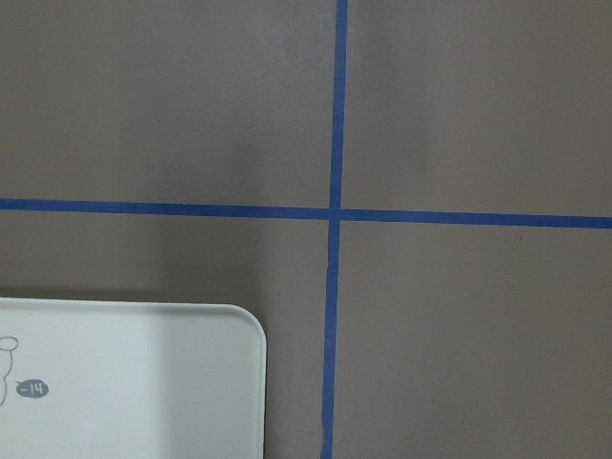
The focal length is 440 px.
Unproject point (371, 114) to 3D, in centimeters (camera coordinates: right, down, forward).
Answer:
(5.7, -10.0, 38.7)

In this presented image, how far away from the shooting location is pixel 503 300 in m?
0.385

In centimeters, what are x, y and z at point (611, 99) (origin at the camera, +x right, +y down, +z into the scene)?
(27.0, -11.3, 38.8)

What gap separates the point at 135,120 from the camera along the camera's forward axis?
1.272 ft

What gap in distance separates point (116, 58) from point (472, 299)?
37.8 cm

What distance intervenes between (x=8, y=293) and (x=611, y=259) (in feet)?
1.736

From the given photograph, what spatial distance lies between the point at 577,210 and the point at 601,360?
0.133 metres

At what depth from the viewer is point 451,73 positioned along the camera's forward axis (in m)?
0.388

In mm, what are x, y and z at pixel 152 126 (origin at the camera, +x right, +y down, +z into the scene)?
(-135, -89, 387)

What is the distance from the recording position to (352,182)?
15.22 inches

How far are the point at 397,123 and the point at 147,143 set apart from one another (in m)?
0.220

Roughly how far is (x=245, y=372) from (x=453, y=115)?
0.948 ft

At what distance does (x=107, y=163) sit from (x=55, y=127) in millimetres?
56

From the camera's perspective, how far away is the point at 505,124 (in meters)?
0.387

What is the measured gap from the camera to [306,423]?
383mm

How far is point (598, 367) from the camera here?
1.262ft

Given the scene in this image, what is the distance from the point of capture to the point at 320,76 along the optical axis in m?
0.388

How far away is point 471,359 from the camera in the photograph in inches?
15.13
